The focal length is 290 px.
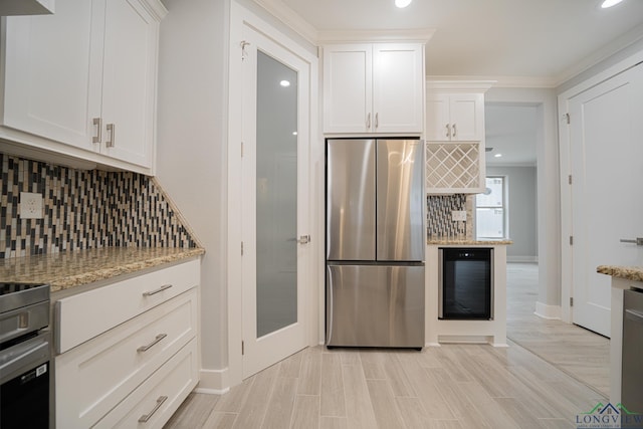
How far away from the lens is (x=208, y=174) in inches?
71.9

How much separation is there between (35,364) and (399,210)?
7.22 feet

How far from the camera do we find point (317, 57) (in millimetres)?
2551

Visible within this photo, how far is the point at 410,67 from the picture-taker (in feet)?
8.22

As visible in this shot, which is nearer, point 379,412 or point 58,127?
point 58,127

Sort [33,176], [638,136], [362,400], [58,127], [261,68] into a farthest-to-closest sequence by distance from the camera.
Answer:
[638,136] > [261,68] > [362,400] > [33,176] > [58,127]

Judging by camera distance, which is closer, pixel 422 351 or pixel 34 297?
pixel 34 297

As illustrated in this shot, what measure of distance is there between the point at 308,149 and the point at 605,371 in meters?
2.80

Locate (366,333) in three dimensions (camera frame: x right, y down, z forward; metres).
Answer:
(0.38, 1.00, 2.40)

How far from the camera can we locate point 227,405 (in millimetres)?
1679

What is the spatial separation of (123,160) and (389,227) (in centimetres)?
189

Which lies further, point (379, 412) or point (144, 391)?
point (379, 412)

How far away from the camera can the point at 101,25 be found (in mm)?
1393

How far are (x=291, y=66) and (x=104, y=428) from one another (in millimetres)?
2421

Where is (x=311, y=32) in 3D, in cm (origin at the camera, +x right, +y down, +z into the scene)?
(-8, -157, 246)

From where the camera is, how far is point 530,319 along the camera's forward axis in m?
3.29

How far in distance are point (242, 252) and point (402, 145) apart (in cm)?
155

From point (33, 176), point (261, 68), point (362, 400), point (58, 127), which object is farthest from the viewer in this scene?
point (261, 68)

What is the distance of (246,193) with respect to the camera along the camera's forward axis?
1979mm

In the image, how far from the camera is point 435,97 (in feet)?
9.36

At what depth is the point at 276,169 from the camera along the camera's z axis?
7.28 feet

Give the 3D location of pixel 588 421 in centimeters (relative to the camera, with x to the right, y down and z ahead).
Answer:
(146, 113, 156)

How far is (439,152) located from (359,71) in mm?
1215
